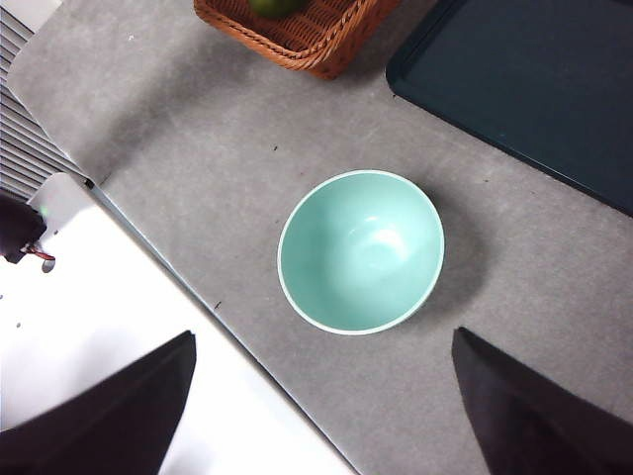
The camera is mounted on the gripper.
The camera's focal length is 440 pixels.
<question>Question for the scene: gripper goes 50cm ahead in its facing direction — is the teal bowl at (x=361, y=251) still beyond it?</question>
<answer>No</answer>
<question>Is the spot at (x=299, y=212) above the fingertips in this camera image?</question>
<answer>Yes</answer>
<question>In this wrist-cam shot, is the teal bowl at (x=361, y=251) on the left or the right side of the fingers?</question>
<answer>Right</answer>
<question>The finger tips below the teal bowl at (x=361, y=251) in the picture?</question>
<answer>Yes</answer>
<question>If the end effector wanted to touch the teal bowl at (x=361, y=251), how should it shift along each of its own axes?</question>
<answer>3.0cm to the right / 7.1cm down / 22.9cm forward</answer>
